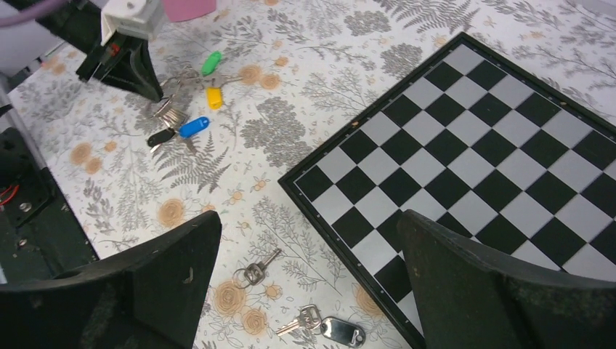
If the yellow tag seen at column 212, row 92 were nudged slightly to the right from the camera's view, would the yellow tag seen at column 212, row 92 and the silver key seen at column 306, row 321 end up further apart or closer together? Closer together
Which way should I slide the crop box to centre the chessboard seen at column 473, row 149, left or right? Right
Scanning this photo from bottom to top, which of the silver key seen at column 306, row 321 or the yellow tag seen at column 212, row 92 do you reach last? The yellow tag
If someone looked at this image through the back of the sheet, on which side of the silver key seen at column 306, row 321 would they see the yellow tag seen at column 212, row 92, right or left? Right
